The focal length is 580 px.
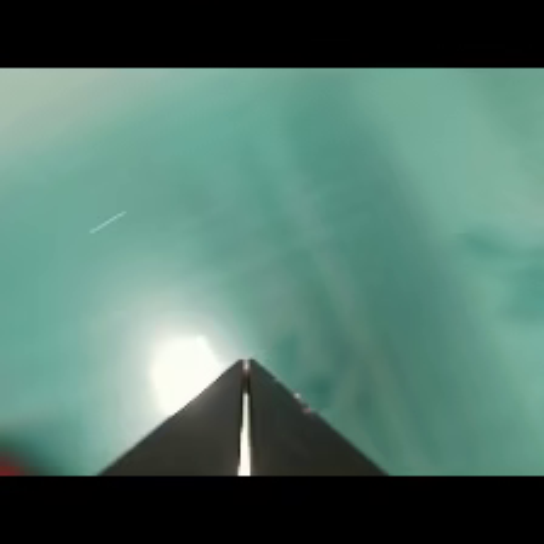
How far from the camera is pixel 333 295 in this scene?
1.341 feet

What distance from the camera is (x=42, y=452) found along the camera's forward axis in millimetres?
412

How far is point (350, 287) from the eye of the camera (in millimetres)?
408

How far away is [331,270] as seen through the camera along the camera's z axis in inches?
16.13

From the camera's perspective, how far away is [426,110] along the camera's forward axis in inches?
16.43
